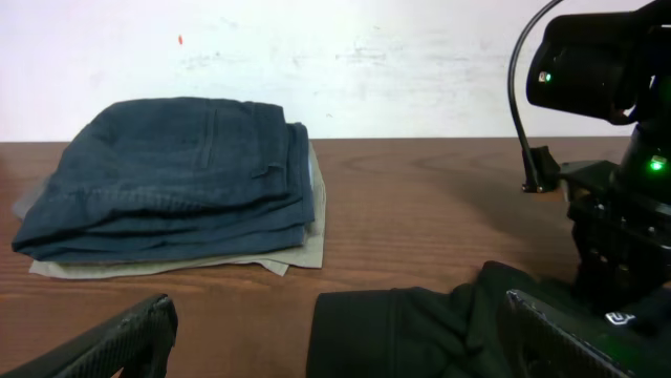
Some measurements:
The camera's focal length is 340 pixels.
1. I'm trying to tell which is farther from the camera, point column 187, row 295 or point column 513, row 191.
Point column 513, row 191
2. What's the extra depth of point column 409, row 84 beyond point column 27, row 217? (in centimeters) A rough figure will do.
30 cm
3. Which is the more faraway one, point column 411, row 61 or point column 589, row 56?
Point column 411, row 61
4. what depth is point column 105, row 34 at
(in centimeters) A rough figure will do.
51 cm
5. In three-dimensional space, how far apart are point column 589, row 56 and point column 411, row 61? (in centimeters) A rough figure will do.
37 cm
